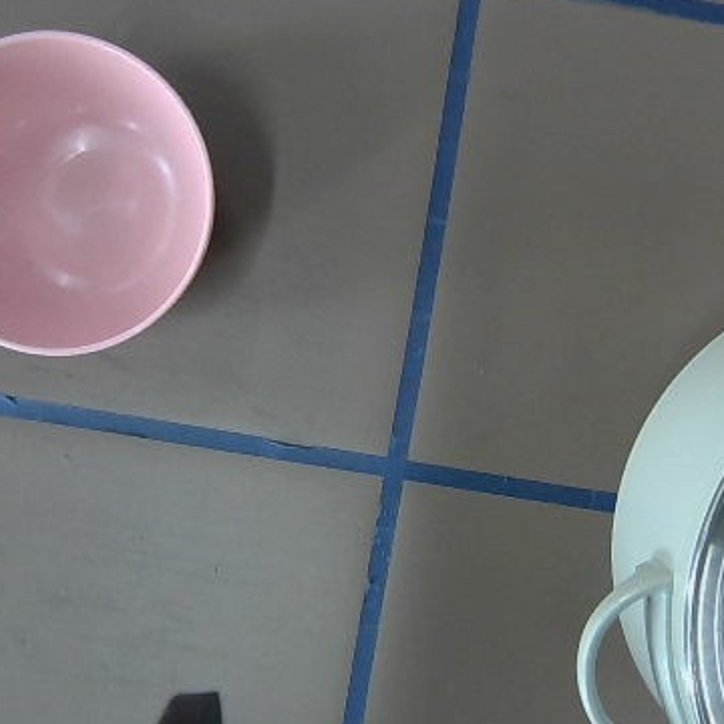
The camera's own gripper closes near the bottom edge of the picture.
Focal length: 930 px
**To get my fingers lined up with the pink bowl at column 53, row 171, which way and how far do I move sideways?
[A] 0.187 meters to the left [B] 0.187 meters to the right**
[A]

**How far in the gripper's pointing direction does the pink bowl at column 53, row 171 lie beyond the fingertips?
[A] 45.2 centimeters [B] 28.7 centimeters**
[B]

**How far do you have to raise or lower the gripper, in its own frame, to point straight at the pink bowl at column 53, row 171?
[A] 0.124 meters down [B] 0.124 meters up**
[B]

